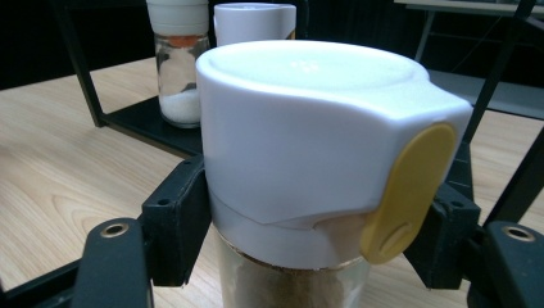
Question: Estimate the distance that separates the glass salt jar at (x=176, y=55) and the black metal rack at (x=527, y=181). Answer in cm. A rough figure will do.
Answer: Approx. 28 centimetres.

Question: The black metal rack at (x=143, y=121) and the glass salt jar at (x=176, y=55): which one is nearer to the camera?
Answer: The glass salt jar.

